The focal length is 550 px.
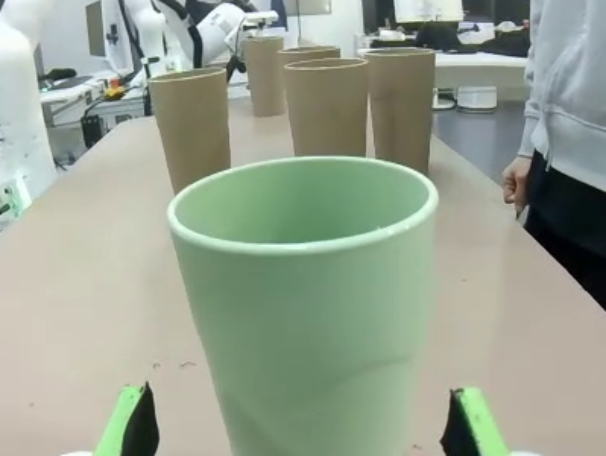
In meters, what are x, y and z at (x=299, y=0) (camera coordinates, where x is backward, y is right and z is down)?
(-5.549, -0.006, -2.441)

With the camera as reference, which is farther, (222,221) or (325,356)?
(222,221)

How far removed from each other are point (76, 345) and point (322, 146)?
1.027 feet

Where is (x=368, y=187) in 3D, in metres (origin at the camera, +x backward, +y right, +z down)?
(-0.186, 0.022, -0.014)

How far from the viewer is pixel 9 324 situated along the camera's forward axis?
42.1 centimetres

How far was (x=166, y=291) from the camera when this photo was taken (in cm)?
46.3

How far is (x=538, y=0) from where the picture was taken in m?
0.78

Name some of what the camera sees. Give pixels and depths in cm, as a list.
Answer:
- green cup (309,347): 13.9 cm

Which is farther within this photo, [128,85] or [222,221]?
[128,85]

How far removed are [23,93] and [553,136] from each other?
95.8 centimetres

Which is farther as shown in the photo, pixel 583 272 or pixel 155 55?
pixel 155 55

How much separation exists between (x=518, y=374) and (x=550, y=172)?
0.48 meters

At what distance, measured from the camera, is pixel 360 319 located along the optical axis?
135mm

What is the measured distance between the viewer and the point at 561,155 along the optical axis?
661 millimetres

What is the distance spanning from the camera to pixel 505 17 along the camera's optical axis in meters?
5.66

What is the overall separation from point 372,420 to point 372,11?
19.836 feet

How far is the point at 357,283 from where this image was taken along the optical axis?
0.424ft

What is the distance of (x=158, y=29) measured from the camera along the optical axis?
8.444 ft
